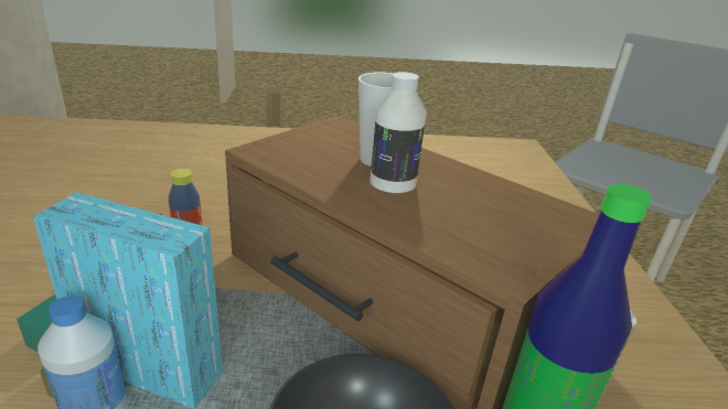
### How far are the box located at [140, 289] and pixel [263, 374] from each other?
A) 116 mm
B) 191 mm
B) 191 mm

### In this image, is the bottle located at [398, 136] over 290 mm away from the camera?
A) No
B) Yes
B) Yes

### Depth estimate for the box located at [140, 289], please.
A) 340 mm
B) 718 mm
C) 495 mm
C) 495 mm

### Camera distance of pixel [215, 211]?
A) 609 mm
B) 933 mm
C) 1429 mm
B) 933 mm

